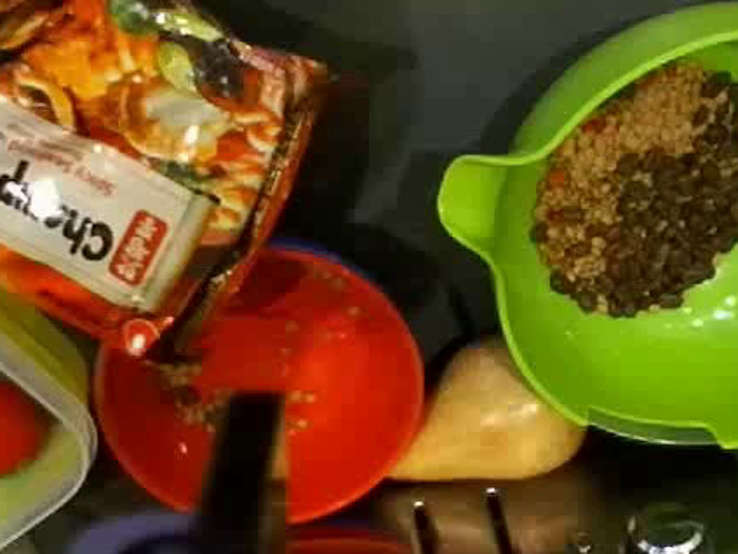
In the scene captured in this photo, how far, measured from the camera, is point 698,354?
56.8 centimetres

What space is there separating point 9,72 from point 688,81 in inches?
10.60

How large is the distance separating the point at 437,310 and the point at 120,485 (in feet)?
0.553

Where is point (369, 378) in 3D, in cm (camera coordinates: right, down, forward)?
(0.0, 4.5, 55.9)

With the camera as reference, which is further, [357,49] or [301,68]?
[357,49]

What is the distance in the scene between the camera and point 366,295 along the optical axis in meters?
0.544

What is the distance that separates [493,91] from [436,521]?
0.633 feet

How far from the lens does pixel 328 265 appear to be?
0.526 metres

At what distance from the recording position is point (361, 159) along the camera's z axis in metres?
0.550

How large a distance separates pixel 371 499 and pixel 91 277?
179 millimetres

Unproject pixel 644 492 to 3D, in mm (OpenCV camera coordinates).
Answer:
(124, 97, 568)

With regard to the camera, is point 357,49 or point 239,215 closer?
point 239,215

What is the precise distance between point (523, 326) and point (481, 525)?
10.7 centimetres

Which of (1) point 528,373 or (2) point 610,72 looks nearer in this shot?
(2) point 610,72

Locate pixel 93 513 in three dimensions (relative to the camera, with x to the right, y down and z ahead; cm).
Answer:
(-13.0, 11.2, 60.5)

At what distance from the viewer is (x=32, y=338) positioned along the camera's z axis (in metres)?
0.530

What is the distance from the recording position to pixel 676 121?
0.535 m

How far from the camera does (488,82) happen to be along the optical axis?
537 mm

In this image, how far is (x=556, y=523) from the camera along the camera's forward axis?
561mm

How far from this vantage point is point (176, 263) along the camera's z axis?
47.8cm
